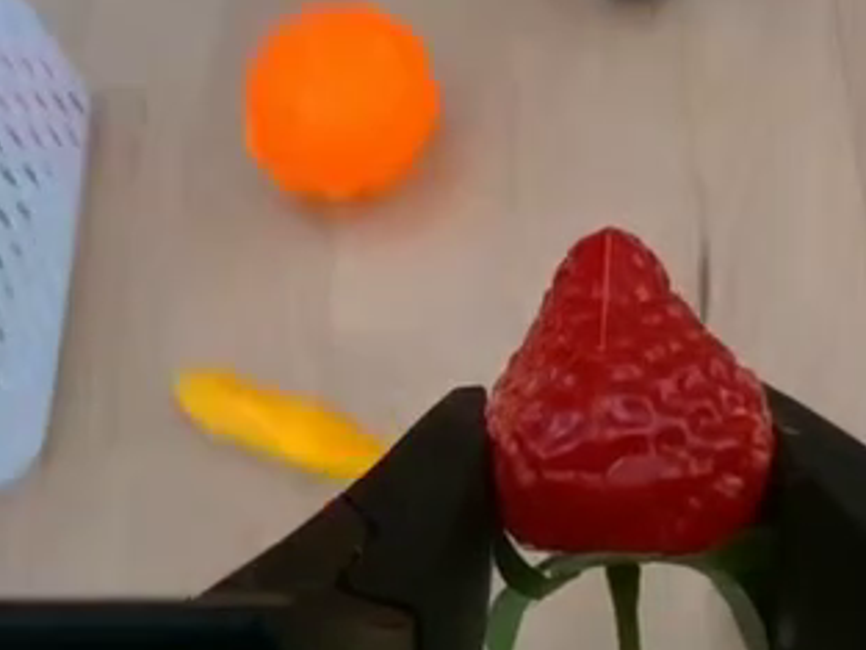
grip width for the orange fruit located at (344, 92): 4.9 centimeters
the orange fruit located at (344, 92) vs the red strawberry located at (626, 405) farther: The orange fruit
